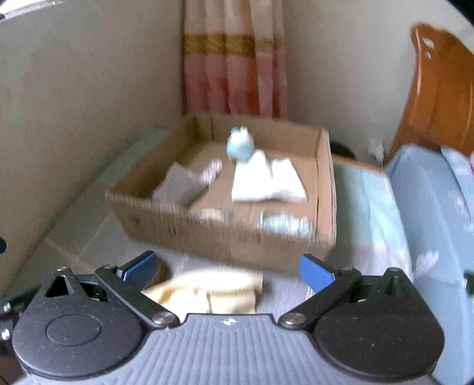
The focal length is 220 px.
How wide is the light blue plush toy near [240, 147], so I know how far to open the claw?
46 mm
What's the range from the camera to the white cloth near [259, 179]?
313 mm
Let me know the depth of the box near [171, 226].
230 mm
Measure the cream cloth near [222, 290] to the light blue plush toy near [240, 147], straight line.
233 mm
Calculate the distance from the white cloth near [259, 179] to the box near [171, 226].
145 mm
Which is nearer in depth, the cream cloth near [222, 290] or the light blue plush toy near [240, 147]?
the cream cloth
